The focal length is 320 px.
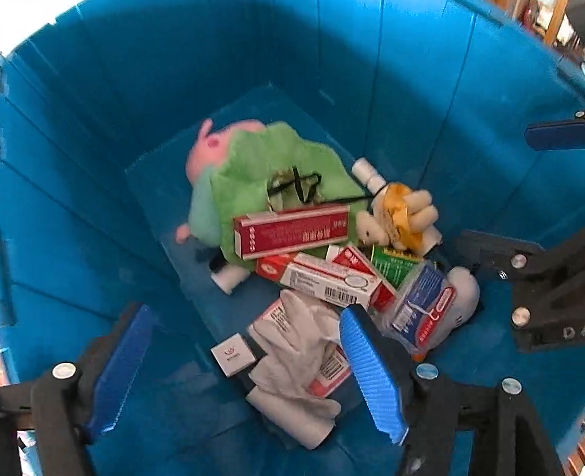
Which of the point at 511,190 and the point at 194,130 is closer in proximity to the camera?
the point at 511,190

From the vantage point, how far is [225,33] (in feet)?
1.16

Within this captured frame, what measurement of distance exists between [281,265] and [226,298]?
94 mm

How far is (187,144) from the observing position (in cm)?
44.2

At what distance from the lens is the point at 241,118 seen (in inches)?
18.02

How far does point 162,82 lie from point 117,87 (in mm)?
63

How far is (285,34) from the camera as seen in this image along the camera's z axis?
374mm

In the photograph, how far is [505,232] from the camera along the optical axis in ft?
1.00

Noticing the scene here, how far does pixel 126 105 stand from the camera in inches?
14.25

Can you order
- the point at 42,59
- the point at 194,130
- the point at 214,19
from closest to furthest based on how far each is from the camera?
the point at 42,59
the point at 214,19
the point at 194,130

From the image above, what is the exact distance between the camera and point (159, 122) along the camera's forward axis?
16.41 inches

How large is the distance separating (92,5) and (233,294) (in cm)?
37.8

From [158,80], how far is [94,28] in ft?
0.39

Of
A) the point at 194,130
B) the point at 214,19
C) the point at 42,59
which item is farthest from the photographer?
the point at 194,130

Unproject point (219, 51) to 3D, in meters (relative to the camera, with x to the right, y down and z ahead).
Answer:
(-0.091, -0.252, 0.373)

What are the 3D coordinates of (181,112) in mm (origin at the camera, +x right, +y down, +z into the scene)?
(-160, -184, 424)

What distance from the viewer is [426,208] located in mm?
347

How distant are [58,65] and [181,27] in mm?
158

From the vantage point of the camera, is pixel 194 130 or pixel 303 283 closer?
pixel 303 283

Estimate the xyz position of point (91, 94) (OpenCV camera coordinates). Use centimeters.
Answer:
(-24.6, -18.1, 31.5)

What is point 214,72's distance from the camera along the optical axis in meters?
0.40

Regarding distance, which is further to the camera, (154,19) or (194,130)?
(194,130)

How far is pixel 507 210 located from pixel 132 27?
467 millimetres
